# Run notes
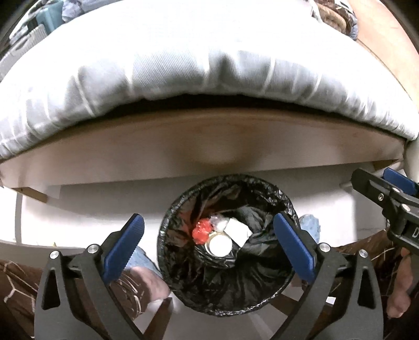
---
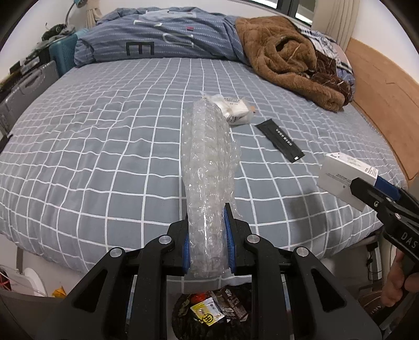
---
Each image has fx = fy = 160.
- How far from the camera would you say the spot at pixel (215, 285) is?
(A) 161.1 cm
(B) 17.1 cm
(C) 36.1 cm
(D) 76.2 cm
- B
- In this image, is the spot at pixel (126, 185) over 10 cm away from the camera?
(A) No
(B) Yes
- B
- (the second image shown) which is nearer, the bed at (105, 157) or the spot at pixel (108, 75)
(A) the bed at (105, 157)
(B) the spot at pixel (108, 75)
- A
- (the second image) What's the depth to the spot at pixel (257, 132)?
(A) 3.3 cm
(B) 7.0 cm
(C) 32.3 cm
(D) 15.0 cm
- C
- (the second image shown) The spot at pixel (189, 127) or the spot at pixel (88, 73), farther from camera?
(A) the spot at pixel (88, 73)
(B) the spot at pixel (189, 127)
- A
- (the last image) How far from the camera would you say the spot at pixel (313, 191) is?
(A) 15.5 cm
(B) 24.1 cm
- B
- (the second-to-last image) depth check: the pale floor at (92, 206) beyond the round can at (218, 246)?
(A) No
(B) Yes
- B
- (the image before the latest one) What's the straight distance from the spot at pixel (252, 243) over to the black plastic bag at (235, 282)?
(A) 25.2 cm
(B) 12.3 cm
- B
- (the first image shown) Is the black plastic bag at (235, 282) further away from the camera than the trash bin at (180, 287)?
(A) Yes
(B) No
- A
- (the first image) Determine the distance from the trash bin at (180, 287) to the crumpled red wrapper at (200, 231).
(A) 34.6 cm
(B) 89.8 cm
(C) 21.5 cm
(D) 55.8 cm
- C
